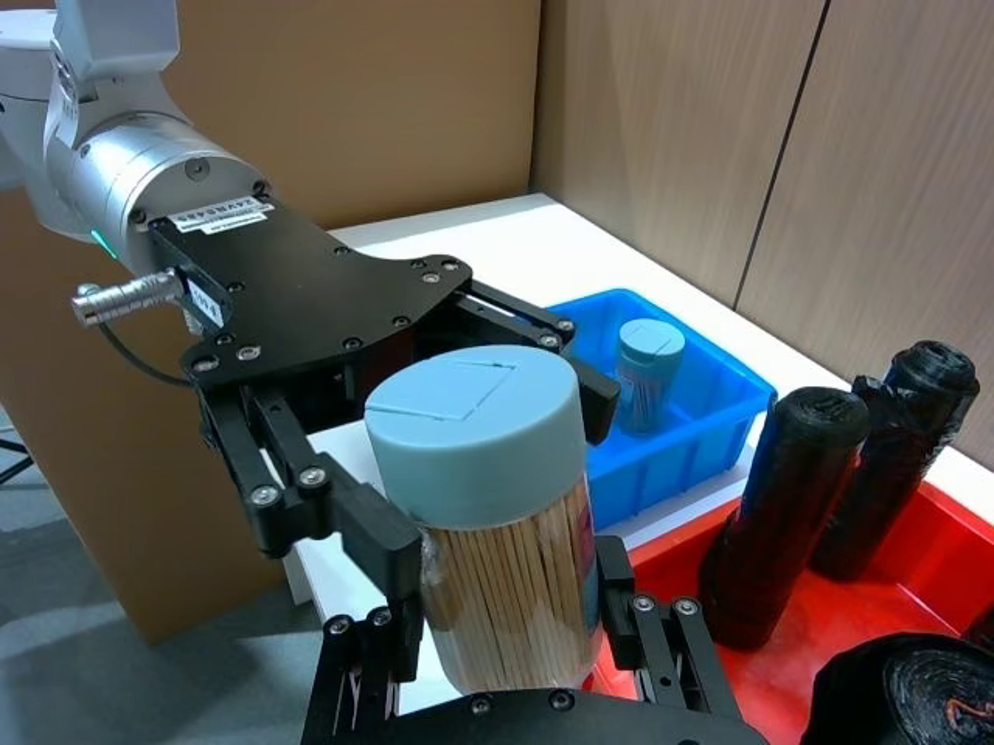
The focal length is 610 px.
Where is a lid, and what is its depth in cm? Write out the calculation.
Location: (474, 427)
Edge pixels: (374, 451), (582, 423)
Span in the image = √((582 - 374)² + (451 - 423)²) = 210 px
Physical span ≈ 4.2 cm
Distance = focal length × physical span / span in the image = 610 × 4.2 / 210 = 12.2 cm
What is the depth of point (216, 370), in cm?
14.4
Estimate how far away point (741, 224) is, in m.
0.619
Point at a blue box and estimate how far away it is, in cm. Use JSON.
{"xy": [637, 472], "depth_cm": 39.2}
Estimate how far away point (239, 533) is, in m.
0.959
